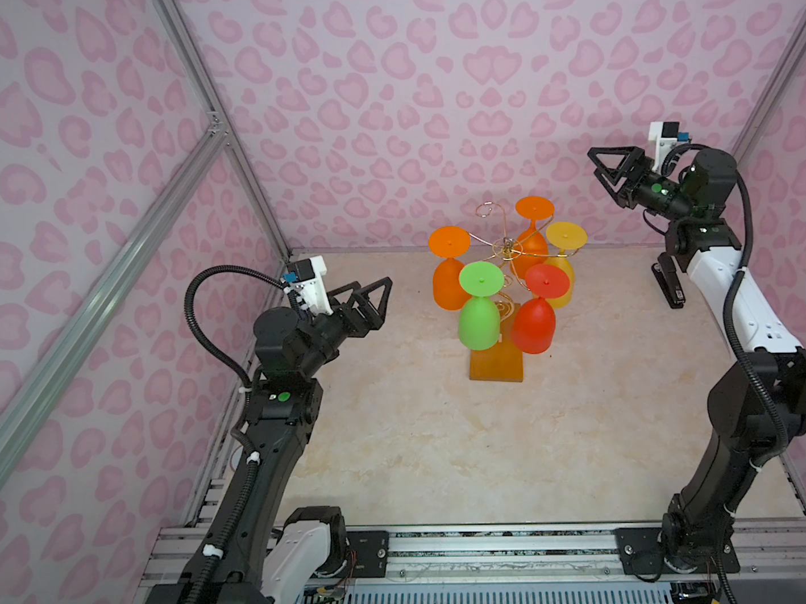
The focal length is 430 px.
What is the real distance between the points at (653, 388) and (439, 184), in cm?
71.4
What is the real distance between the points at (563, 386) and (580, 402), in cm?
5.1
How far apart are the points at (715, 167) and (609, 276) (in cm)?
60.3
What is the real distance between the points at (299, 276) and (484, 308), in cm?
31.6
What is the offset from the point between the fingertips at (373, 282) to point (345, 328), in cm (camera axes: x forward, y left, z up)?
-7.0, 2.7, -7.2
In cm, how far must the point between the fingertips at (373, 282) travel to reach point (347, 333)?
10.5
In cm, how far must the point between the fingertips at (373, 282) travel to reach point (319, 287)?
11.0
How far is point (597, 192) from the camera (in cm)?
112.6
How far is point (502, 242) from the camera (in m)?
0.782
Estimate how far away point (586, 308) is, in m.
1.095
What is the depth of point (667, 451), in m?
0.868
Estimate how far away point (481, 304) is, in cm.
75.3
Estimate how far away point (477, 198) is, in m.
1.134
